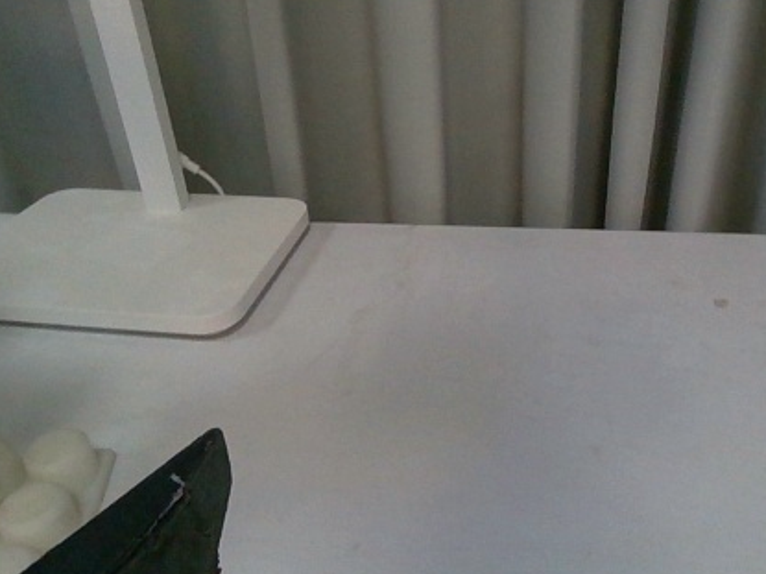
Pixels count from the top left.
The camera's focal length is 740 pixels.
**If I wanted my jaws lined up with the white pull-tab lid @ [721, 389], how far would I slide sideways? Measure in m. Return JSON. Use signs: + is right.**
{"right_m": null}

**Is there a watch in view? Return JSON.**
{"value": false}

